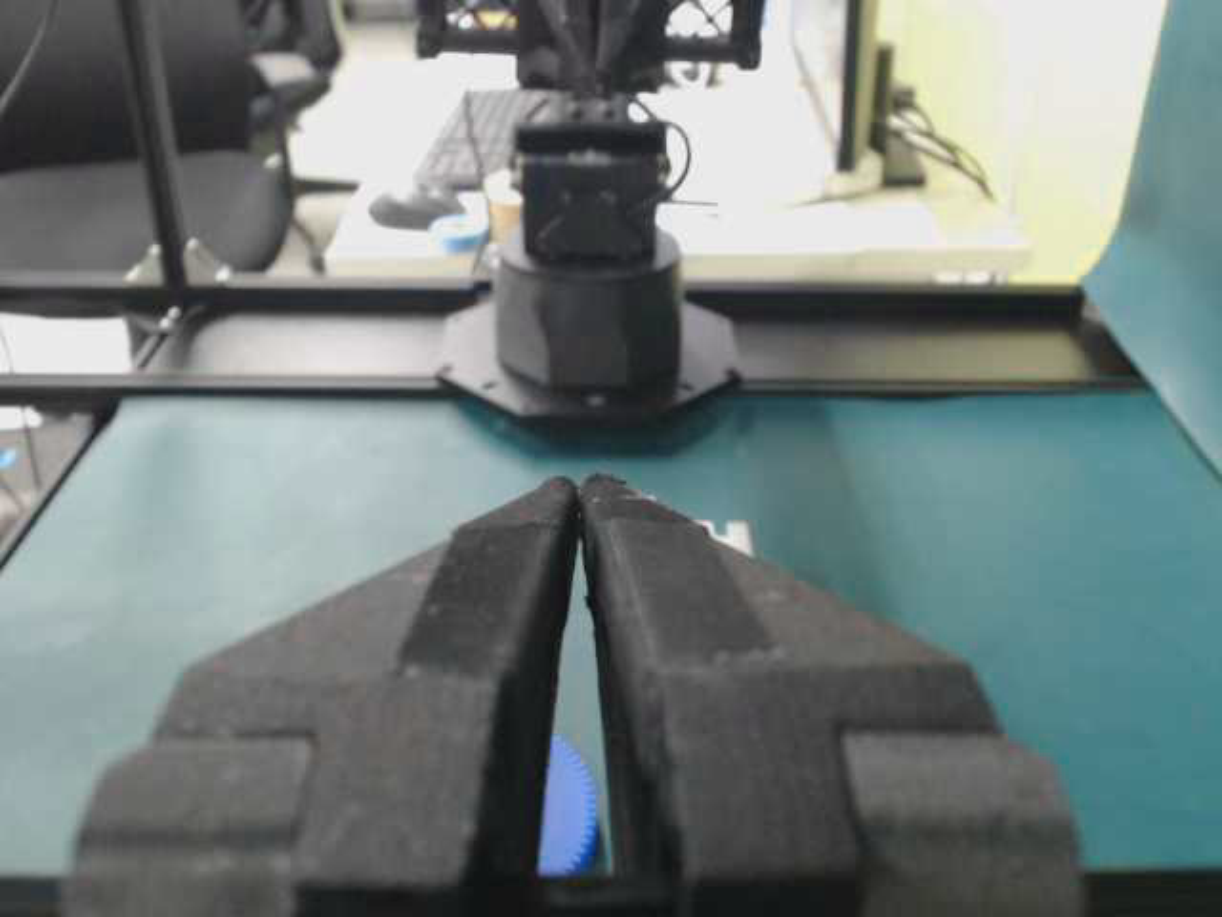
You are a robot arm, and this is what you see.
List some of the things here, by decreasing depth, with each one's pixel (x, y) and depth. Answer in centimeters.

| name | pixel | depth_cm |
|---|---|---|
| black office chair | [73, 195] | 187.5 |
| computer monitor | [835, 41] | 128.4 |
| black computer keyboard | [451, 163] | 126.5 |
| computer mouse | [417, 209] | 114.2 |
| white object | [944, 230] | 112.4 |
| blue plastic lid | [459, 234] | 109.2 |
| white object | [361, 247] | 107.7 |
| blue plastic lid | [569, 822] | 44.6 |

